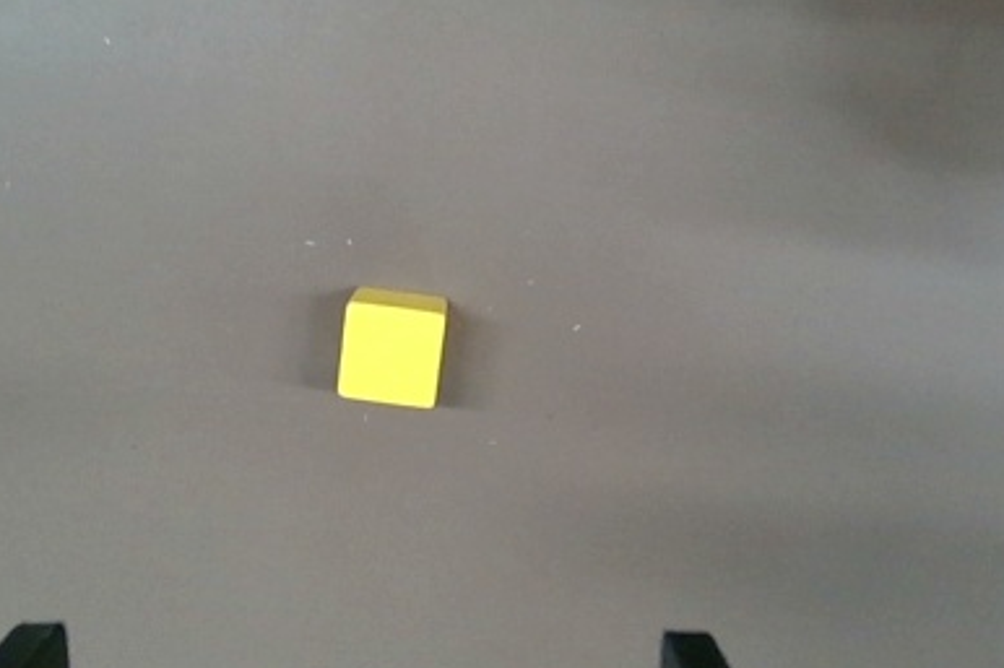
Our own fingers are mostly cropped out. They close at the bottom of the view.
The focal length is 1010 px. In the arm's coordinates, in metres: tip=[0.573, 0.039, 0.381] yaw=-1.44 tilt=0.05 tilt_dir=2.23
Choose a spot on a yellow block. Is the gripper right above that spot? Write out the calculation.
Yellow block: at (391, 326)
Spot straight below the gripper: (440, 314)
Error right in the picture ~ -0.025 m
Error up in the picture ~ -0.006 m
Picture right, in the arm's axes = (cos(yaw), sin(yaw)) = (cos(-1.44), sin(-1.44)) = (0.130, -0.991)
Picture up, in the arm's axes = (-sin(yaw), cos(yaw)) = (0.991, 0.130)
Move = error right * picture right + error up * picture up = -0.025 * (0.130, -0.991) + (-0.006) * (0.991, 0.130) = (-0.009, 0.024) m
Goal = tip + move = (0.573, 0.039) + (-0.009, 0.024) = (0.564, 0.063) m
Length of the move = sqrt((-0.009)**2 + 0.024**2) = 0.026 m
Lined up (within 0.02 m)? 0.026 >= 0.02, so no
